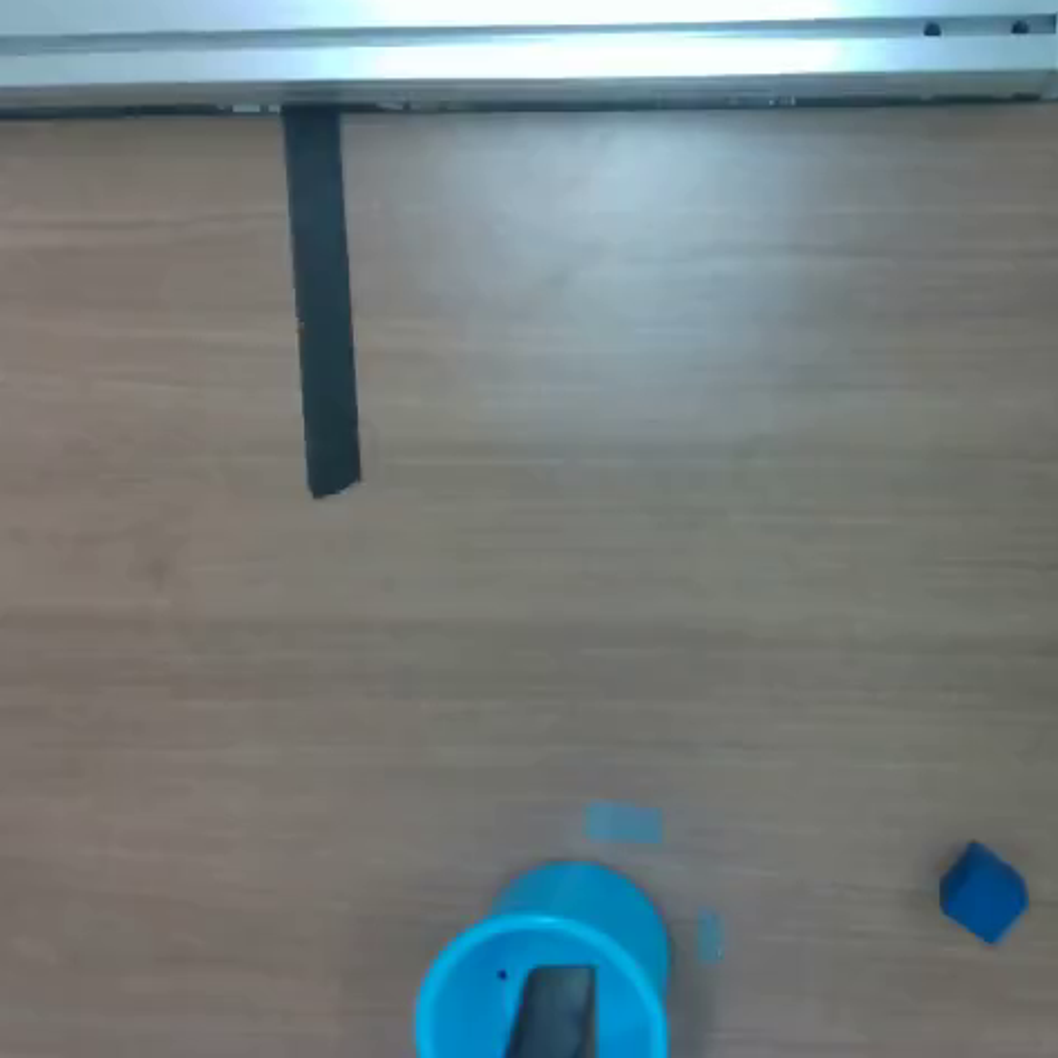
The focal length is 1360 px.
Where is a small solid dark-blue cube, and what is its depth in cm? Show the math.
Location: (983, 891)
Opposite edges: (960, 923), (1007, 863)
Span in the image = √((1007 − 960)² + (923 − 863)²) = 76 px
Actual span ≈ 3.2 cm
Depth = focal length × actual span / span in the image = 1360 × 3.2 / 76 = 57.3 cm
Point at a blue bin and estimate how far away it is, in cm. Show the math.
Location: (564, 913)
Opposite edges: (437, 959), (667, 959)
Span in the image = 667 − 437 = 230 px
Actual span ≈ 9.3 cm
Depth = focal length × actual span / span in the image = 1360 × 9.3 / 230 = 55.0 cm
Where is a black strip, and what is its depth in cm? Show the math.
Location: (312, 128)
Opposite edges: (297, 303), (350, 299)
Span in the image = √((350 − 297)² + (303 − 299)²) = 53 px
Actual span ≈ 2.3 cm
Depth = focal length × actual span / span in the image = 1360 × 2.3 / 53 = 59.0 cm
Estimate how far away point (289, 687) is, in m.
0.600
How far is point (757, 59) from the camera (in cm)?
49.2
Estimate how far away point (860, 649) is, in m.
0.572
